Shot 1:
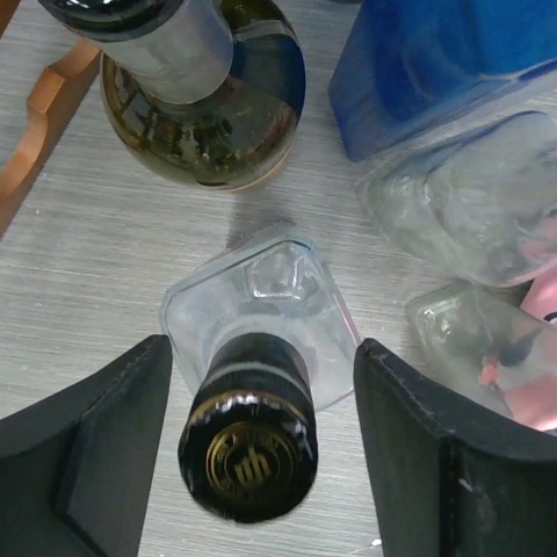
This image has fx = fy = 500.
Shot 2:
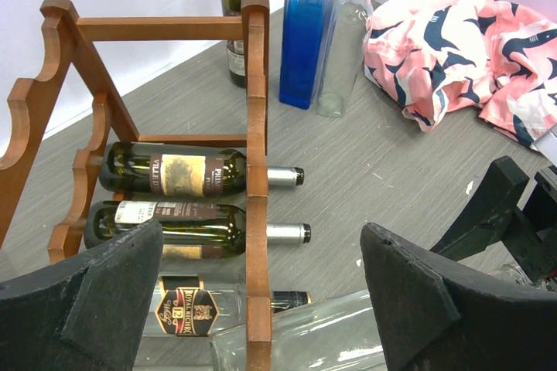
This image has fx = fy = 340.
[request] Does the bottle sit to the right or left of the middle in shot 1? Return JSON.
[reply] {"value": "right"}
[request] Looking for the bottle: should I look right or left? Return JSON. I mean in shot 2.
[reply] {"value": "left"}
